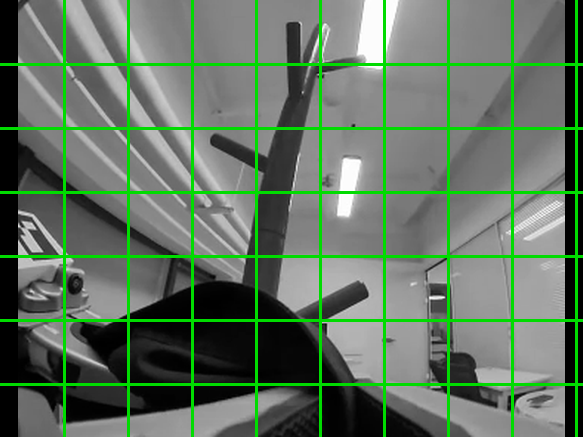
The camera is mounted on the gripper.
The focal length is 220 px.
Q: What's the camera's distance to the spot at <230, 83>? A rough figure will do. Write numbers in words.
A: eight feet
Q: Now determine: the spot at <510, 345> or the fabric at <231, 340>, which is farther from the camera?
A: the spot at <510, 345>
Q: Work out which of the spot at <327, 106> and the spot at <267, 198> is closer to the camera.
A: the spot at <267, 198>
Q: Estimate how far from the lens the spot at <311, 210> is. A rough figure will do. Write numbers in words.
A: fifteen feet
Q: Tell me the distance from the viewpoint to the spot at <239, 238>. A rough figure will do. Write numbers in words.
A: nine feet
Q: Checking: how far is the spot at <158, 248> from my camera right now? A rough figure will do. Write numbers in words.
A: eight feet
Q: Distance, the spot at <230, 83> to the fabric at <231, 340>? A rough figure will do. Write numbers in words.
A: nine feet
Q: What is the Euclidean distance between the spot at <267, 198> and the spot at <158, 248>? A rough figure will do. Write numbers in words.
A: nine feet
